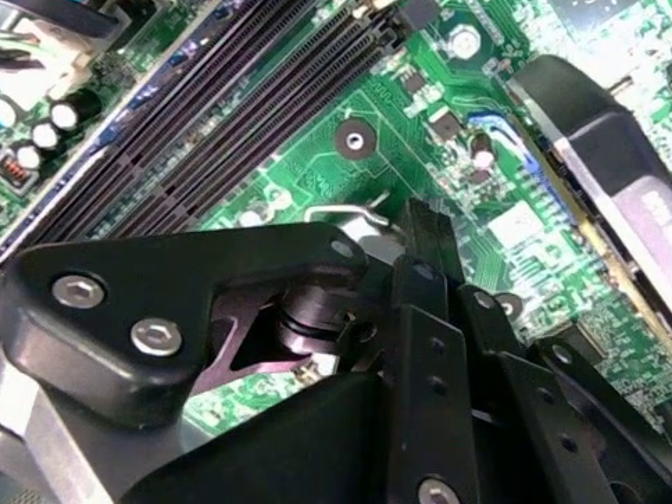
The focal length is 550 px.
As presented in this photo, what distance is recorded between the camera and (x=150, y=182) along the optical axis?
17.0 centimetres

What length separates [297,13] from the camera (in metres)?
0.137

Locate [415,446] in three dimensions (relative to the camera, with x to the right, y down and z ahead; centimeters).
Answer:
(1.0, 2.5, 7.0)

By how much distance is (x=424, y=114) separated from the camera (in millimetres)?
151

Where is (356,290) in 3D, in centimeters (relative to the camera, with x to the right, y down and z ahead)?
(0.4, 0.8, 11.6)

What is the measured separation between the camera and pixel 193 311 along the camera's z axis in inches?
3.20

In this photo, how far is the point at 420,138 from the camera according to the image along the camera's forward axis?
0.508 feet

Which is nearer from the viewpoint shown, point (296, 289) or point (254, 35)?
point (296, 289)

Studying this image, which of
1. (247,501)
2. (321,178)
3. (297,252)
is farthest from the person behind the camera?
(321,178)

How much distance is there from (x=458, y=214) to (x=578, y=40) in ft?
0.186

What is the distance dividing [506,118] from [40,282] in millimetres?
107

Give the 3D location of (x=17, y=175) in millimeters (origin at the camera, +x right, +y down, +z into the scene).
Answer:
(-92, -22, 166)

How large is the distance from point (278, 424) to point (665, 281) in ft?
0.226

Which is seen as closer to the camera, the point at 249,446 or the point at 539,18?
the point at 249,446

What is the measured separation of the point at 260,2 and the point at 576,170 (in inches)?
3.54

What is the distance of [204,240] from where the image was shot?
9.8 centimetres

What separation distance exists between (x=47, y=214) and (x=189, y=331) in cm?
10.3

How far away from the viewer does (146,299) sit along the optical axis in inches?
3.14

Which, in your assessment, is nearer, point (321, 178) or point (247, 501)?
point (247, 501)

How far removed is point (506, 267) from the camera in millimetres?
173

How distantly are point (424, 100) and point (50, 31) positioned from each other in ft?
0.300

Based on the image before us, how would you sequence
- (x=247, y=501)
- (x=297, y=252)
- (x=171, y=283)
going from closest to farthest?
(x=247, y=501), (x=171, y=283), (x=297, y=252)

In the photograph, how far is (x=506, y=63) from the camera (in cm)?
14.1
